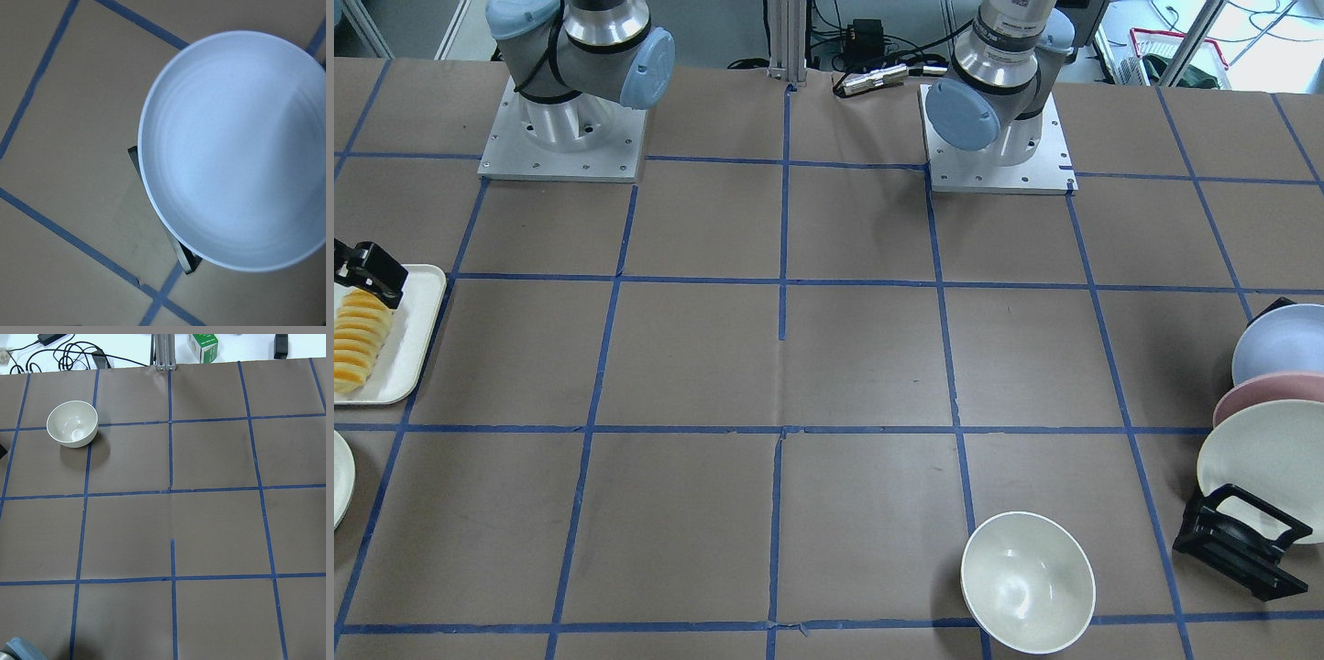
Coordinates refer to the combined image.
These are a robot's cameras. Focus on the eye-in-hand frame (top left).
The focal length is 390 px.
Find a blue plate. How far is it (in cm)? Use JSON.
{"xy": [247, 151], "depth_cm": 36.4}
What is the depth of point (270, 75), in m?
0.35
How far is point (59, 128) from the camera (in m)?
0.42
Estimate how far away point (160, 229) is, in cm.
41.4
